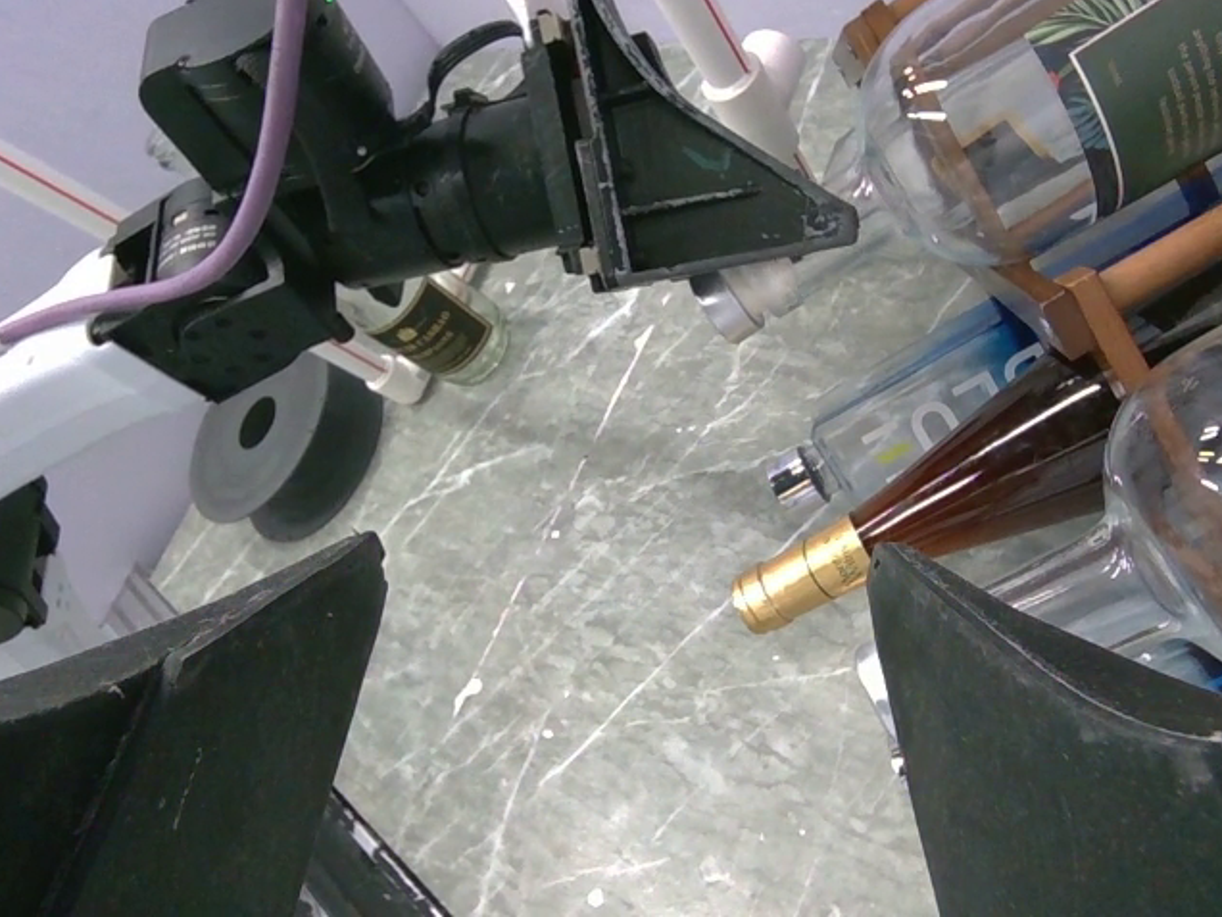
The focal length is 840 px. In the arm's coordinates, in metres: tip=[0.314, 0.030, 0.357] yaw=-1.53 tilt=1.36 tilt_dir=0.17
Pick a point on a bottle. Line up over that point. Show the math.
Bottle: pixel (1044, 99)
Going straight down, the gripper lands at: (1008, 752)
Error right in the image ~ 0.085 m
Error up in the image ~ 0.150 m
Image right, in the arm's axes = (cos(yaw), sin(yaw)) = (cos(-1.53), sin(-1.53)) = (0.041, -0.999)
Image up, in the arm's axes = (-sin(yaw), cos(yaw)) = (0.999, 0.041)
Move = error right * image right + error up * image up = 0.085 * (0.041, -0.999) + 0.150 * (0.999, 0.041) = (0.153, -0.079) m
New position = tip + move = (0.314, 0.030) + (0.153, -0.079) = (0.467, -0.049) m
Length of the move = sqrt(0.153**2 + (-0.079)**2) = 0.172 m
Lined up before the move (within 0.02 m)? 0.172 >= 0.02, so no
